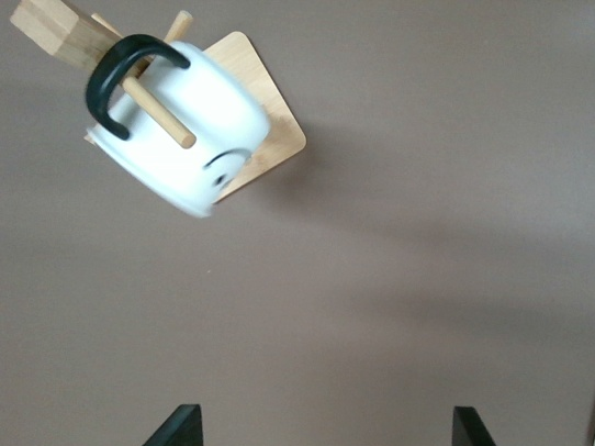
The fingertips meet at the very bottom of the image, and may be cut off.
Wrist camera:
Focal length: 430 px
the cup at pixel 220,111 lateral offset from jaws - left 7.6 cm
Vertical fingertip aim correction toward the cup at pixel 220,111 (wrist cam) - up
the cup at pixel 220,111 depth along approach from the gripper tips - 12.1 cm
